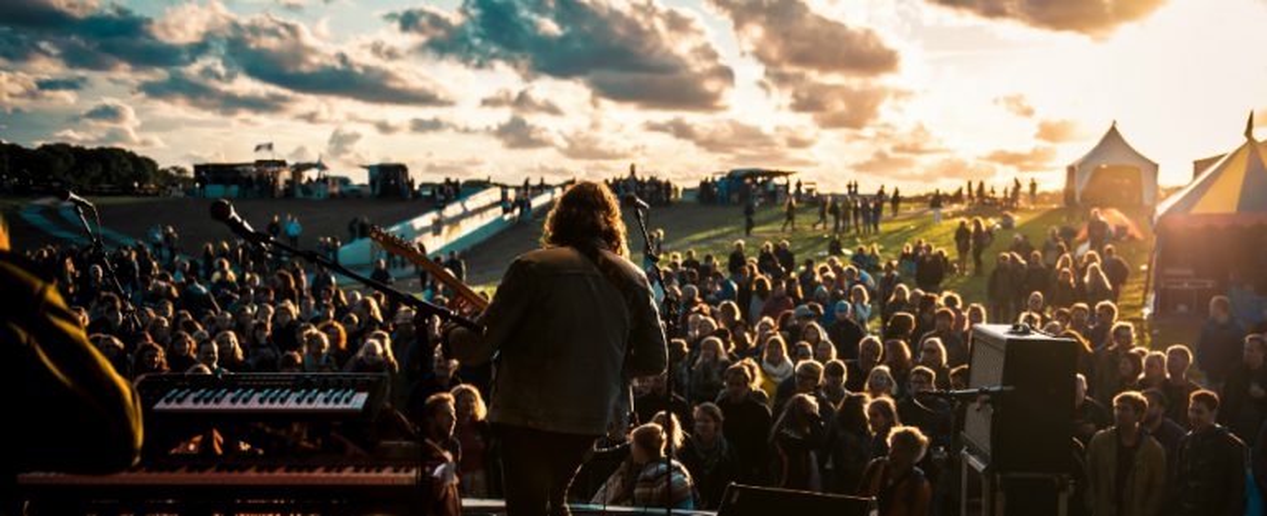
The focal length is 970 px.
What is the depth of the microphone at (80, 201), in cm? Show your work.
Edges: (60, 190), (96, 211)
True size parallel to the image plane ≈ 26.4 cm
Apparent size = √((96 − 60)² + (211 − 190)²) = 42 px
Depth = focal length × true size ÷ apparent size = 970 × 26.4 ÷ 42 = 609.7 cm
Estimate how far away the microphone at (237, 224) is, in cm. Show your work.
Edges: (214, 200), (265, 243)
True size parallel to the image plane ≈ 24.9 cm
Apparent size = √((265 − 214)² + (243 − 200)²) = 67 px
Depth = focal length × true size ÷ apparent size = 970 × 24.9 ÷ 67 = 360.5 cm
